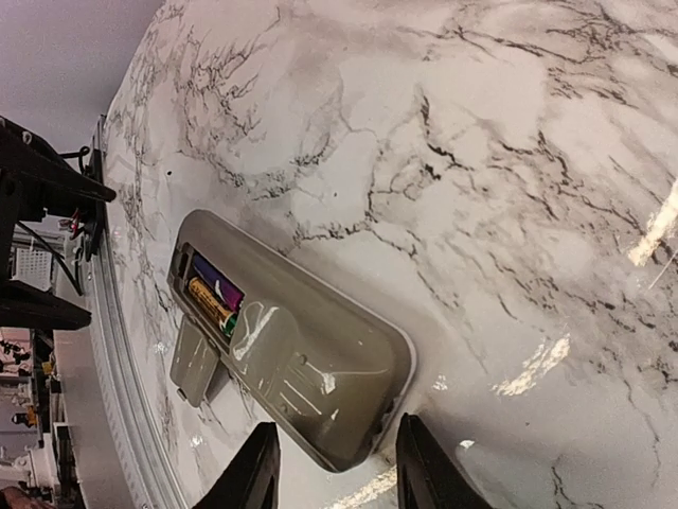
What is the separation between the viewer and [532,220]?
0.081m

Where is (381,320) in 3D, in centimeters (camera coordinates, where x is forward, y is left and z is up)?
(10.0, -1.4, -1.9)

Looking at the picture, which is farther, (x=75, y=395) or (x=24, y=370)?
(x=24, y=370)

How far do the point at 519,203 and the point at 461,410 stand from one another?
5.6 centimetres

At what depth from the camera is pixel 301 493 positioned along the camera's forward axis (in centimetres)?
12.0

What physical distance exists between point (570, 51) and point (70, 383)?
2.367 ft

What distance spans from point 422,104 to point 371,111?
20mm

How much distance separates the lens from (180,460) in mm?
189

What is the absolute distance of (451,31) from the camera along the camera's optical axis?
101mm

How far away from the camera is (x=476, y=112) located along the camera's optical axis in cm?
9.4

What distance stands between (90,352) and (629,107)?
1.639 feet

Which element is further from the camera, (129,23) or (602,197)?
(129,23)

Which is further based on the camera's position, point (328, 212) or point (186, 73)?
point (186, 73)

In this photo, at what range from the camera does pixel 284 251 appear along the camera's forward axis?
141mm

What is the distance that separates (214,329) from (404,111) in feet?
0.339

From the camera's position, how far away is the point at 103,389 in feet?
1.040

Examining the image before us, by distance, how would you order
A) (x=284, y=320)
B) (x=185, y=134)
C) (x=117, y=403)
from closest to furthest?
(x=284, y=320) < (x=185, y=134) < (x=117, y=403)

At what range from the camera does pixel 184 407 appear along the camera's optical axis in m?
0.186

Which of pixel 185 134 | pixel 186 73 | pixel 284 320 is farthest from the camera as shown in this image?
pixel 186 73

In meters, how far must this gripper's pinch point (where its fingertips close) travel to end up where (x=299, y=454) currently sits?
0.041

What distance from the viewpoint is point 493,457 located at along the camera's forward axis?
7.8 cm

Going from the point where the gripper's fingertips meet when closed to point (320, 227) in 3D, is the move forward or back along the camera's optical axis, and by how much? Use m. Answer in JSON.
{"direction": "forward", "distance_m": 0.036}

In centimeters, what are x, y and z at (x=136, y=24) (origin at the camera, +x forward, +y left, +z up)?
(43.8, 30.4, 35.4)

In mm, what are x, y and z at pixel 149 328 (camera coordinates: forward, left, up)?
(230, 126, -53)

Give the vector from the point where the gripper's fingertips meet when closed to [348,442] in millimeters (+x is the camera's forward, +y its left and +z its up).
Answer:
(-5, -2, 0)

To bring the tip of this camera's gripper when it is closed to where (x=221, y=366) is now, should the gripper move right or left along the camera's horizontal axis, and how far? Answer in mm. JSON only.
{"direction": "left", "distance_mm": 54}
